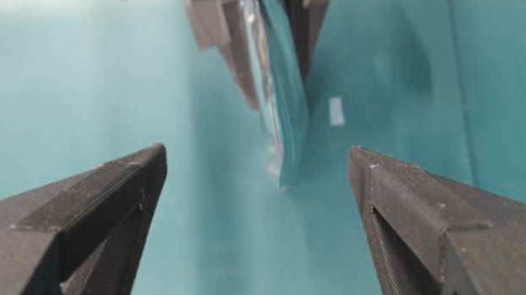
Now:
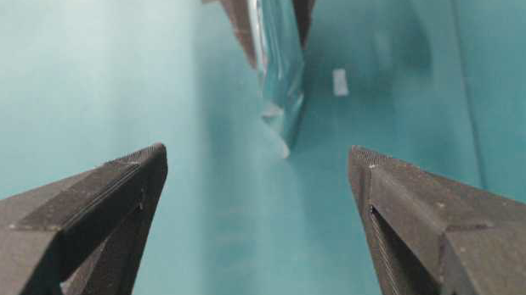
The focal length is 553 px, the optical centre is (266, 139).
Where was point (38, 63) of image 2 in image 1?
[31, 92]
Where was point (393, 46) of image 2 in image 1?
[396, 73]
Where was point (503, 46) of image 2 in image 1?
[509, 73]
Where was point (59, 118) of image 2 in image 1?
[54, 150]
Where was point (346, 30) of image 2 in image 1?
[347, 57]
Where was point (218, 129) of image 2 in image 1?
[217, 161]
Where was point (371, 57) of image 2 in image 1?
[373, 85]
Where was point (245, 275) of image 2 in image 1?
out of view
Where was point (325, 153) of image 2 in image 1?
[325, 186]
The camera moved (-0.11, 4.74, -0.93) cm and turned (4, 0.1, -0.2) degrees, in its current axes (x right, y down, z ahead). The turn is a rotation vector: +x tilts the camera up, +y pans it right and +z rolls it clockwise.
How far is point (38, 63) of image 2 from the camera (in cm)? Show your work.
Match in image 1: (31, 92)
Lens distortion: small
Corrected for the turn = (31, 92) rotated by (-4, -0.1, 0.2) degrees = (31, 130)
Disparity in y = 130 - 63 = 67 px
Pixels from centre = 130 - 139 = -9 px
Depth = (focal length * move down - pixels from centre * move ahead) / disparity = (553 * 4.74 - (-9) * (-0.93)) / 67 = (2621.22 - 8.37) / 67 = 2612.85 / 67 = 39.0 cm
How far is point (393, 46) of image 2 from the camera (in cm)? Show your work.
Match in image 1: (396, 73)
Lens distortion: small
Corrected for the turn = (396, 73) rotated by (-4, -0.1, 0.2) degrees = (394, 112)
Disparity in y = 112 - 46 = 66 px
Pixels from centre = 112 - 139 = -27 px
Depth = (focal length * move down - pixels from centre * move ahead) / disparity = (553 * 4.74 - (-27) * (-0.93)) / 66 = (2621.22 - 25.11) / 66 = 2596.11 / 66 = 39.3 cm
